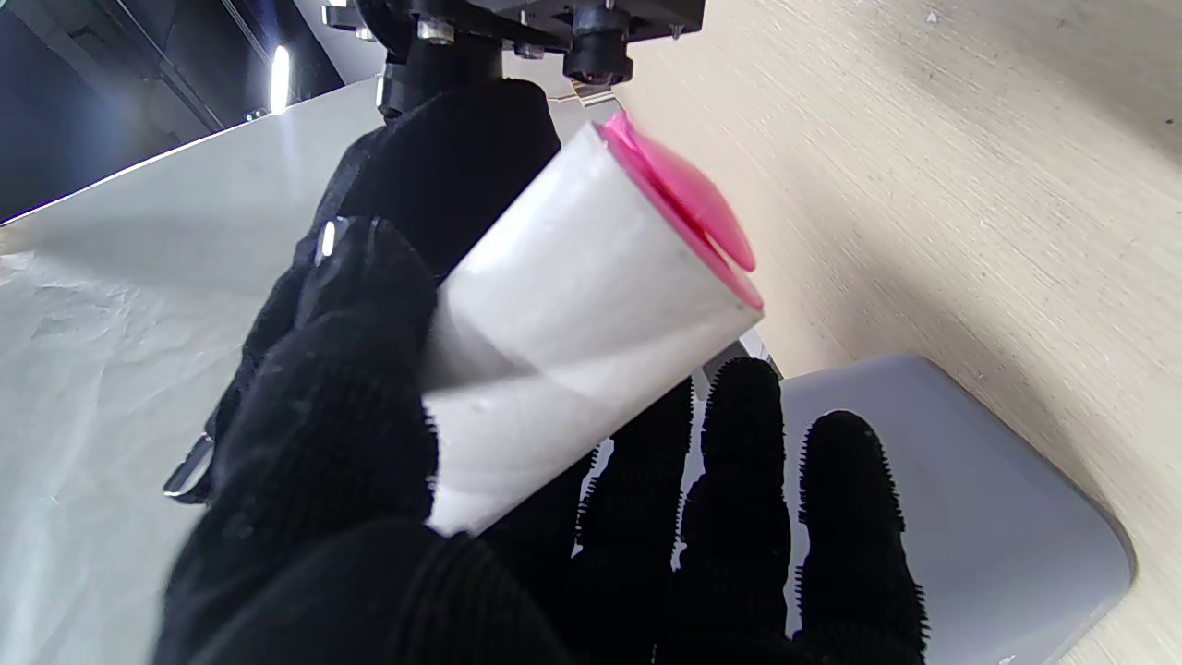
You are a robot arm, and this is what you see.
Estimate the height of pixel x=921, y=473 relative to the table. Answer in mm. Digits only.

51

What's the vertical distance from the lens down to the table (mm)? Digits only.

188

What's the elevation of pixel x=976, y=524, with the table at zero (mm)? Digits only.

47

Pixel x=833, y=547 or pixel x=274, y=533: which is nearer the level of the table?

pixel x=833, y=547

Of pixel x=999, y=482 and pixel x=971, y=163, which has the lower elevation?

pixel x=971, y=163

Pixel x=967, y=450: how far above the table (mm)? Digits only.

26

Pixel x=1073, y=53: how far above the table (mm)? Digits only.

0

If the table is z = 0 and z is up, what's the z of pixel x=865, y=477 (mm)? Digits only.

135

